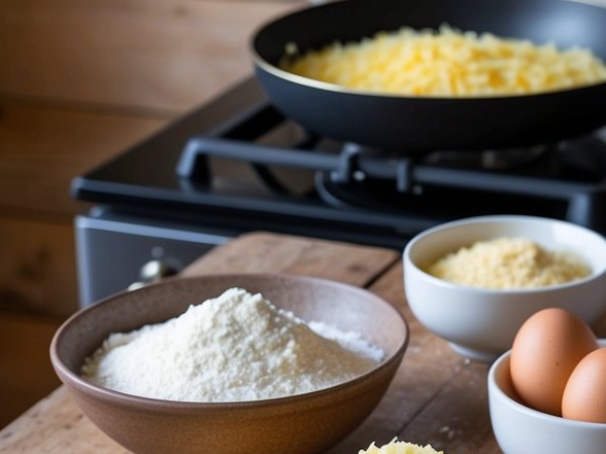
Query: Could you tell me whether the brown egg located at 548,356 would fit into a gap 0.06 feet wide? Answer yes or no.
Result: No.
